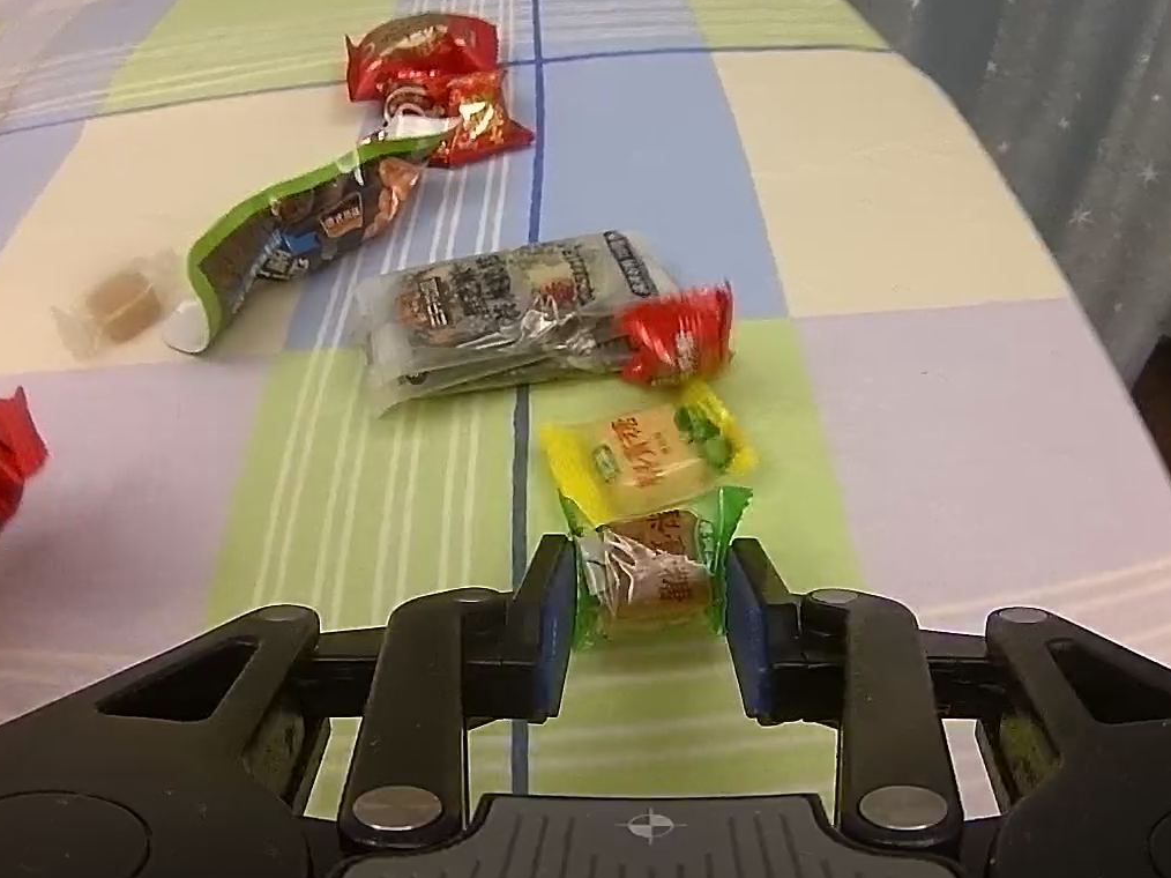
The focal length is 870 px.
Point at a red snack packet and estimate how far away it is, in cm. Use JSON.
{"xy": [673, 332], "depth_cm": 20.2}
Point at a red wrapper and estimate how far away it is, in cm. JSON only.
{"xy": [430, 41], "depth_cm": 32.7}
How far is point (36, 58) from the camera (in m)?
0.394
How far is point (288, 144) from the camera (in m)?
0.316
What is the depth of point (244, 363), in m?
0.231
